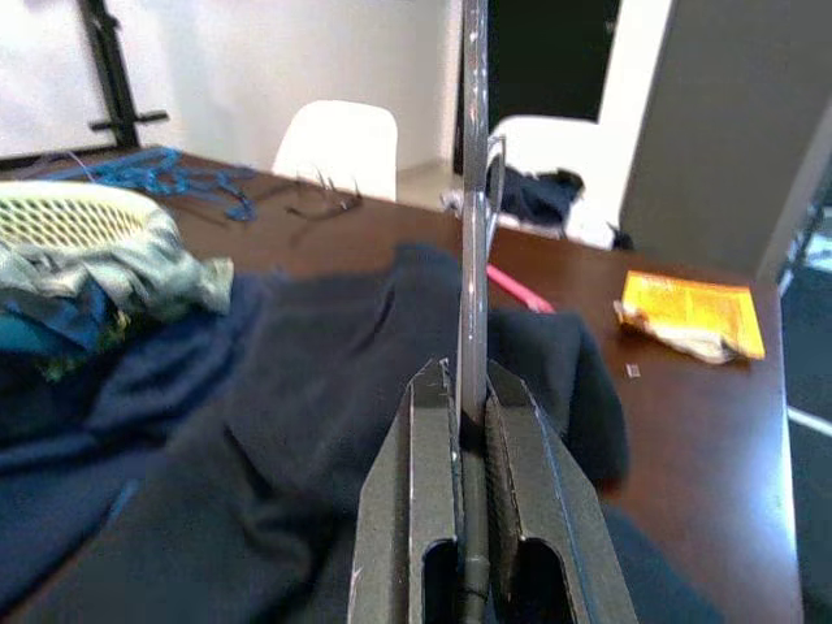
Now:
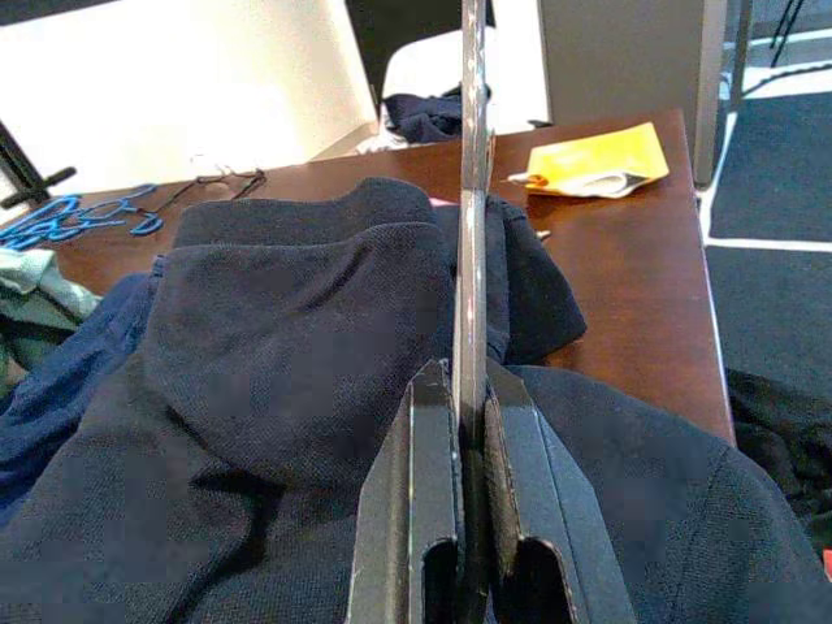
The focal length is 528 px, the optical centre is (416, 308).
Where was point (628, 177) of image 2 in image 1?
[724, 345]
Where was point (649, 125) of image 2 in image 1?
[747, 294]
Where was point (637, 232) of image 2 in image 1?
[723, 405]
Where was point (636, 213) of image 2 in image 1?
[724, 384]
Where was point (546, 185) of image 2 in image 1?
[643, 324]
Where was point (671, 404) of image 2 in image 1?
[740, 607]
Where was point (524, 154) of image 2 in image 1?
[621, 277]
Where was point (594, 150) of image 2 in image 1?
[693, 302]
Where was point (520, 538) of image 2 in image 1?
on the gripper
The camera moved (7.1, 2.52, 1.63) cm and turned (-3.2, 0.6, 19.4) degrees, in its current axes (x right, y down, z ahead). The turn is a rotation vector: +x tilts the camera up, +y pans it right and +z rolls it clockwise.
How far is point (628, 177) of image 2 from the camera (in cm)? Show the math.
In image 1: (724, 345)
Lens distortion: small
Without the rotation = (724, 345) rotated by (3.2, -0.6, -19.4) degrees = (708, 213)
Disparity in x = 708 - 628 = 80 px
Pixels from centre = 708 - 416 = 292 px
Depth = (focal length × move right - pixels from centre × move ahead) / disparity = (528 × 7.1 - 292 × 1.63) / 80 = (3748.8 - 475.96) / 80 = 3272.84 / 80 = 40.9 cm
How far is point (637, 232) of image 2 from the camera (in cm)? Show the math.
In image 1: (723, 405)
Lens distortion: small
Without the rotation = (723, 405) rotated by (3.2, -0.6, -19.4) degrees = (724, 270)
Disparity in x = 724 - 637 = 87 px
Pixels from centre = 724 - 416 = 308 px
Depth = (focal length × move right - pixels from centre × move ahead) / disparity = (528 × 7.1 - 308 × 1.63) / 87 = (3748.8 - 502.04) / 87 = 3246.76 / 87 = 37.3 cm
